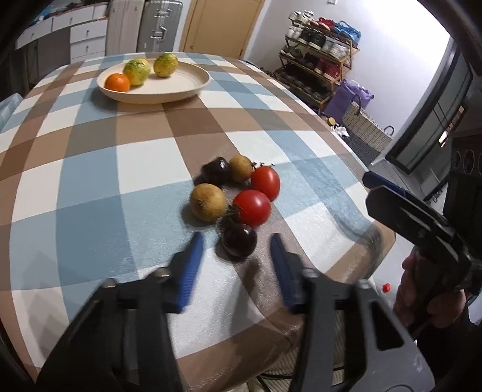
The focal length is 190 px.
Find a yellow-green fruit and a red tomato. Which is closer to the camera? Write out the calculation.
Yellow-green fruit: pixel (166, 63), depth ≈ 26.0 cm
Red tomato: pixel (253, 204), depth ≈ 13.4 cm
Comparison: 13.4 < 26.0
Closer to the camera: red tomato
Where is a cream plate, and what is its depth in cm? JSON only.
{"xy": [189, 79], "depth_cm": 30.2}
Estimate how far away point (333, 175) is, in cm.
24.8
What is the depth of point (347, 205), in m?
0.215
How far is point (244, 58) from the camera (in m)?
2.339
